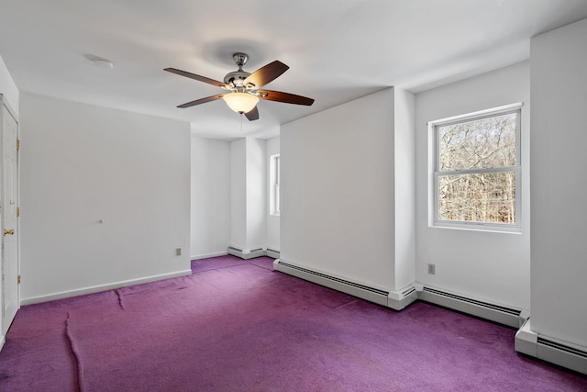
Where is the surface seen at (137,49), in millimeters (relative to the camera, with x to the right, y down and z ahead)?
(-1278, -1200, 2381)

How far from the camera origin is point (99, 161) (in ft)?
12.8

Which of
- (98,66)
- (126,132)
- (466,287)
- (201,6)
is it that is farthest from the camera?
(126,132)

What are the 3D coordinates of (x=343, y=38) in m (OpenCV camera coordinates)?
(0.39, -1.22, 2.25)

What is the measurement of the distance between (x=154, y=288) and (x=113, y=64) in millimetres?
2831

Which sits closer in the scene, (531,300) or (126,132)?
(531,300)

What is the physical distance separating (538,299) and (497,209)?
103cm

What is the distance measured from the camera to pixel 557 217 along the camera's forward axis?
2.19 m

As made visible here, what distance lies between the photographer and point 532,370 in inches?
83.9

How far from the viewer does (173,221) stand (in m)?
4.56

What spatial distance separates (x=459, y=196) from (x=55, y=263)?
16.2ft

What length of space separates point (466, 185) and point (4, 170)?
455cm

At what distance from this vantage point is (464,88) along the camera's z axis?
3150mm

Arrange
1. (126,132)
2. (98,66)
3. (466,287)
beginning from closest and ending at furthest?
(98,66) < (466,287) < (126,132)

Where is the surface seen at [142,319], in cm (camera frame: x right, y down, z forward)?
(-156, 128, 302)

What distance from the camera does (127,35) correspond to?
218 centimetres

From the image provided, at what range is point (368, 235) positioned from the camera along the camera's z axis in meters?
3.59

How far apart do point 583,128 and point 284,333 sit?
2855mm

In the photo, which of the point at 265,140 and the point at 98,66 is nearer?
the point at 98,66

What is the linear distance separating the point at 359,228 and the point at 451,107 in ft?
5.68

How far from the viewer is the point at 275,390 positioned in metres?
1.93

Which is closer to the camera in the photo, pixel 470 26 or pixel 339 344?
pixel 470 26

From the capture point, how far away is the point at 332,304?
3.42 m
